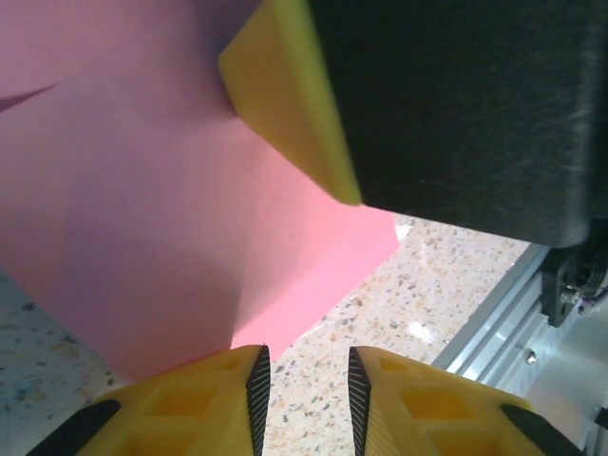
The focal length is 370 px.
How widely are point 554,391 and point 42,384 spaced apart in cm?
43.0

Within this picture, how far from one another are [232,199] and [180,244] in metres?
0.016

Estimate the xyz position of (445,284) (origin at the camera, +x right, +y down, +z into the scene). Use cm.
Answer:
(6.4, 2.6, 16.8)

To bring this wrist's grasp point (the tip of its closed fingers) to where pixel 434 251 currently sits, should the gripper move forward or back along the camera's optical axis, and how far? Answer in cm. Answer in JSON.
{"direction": "forward", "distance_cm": 6.1}

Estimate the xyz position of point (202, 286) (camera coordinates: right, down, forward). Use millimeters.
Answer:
(-25, 15, 93)

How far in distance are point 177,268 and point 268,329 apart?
3.6 centimetres

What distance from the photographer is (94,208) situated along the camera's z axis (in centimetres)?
7.3

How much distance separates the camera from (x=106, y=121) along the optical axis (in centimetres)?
7.0

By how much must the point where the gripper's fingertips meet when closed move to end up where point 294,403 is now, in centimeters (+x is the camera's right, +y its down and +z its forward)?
(-0.4, 2.7, 3.4)

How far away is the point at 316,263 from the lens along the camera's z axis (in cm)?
11.5

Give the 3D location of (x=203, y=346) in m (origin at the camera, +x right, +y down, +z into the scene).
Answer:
(-0.027, 0.032, 0.098)

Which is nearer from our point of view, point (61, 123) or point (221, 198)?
point (61, 123)

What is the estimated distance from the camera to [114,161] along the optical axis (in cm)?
7.3

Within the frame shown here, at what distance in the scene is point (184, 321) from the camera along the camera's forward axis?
93 mm

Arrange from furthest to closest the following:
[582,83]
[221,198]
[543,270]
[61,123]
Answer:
[543,270] > [221,198] > [61,123] > [582,83]

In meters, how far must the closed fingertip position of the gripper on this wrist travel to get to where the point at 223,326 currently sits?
0.025

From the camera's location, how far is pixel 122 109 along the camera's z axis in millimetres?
71

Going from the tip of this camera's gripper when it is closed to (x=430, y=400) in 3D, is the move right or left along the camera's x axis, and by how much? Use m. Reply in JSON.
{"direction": "right", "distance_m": 0.022}

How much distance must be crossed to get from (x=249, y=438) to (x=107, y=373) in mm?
39

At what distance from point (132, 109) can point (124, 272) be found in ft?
0.112

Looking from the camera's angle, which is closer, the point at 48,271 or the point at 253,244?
the point at 48,271

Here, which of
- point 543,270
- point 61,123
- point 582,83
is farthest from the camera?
point 543,270

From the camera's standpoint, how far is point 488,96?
4.5cm

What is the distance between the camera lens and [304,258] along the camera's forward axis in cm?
11.1

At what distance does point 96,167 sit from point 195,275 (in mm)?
33

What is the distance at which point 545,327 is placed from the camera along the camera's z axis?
0.912 feet

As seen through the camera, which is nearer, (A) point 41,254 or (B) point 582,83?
(B) point 582,83
